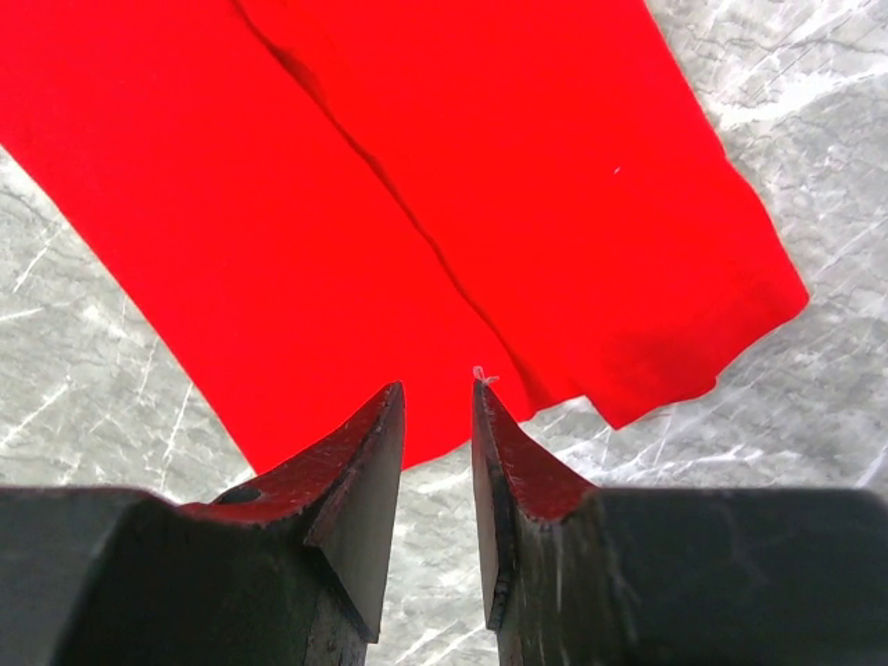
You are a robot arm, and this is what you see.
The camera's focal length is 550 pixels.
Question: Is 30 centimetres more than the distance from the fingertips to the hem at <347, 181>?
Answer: Yes

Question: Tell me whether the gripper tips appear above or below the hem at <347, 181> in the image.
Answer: Below

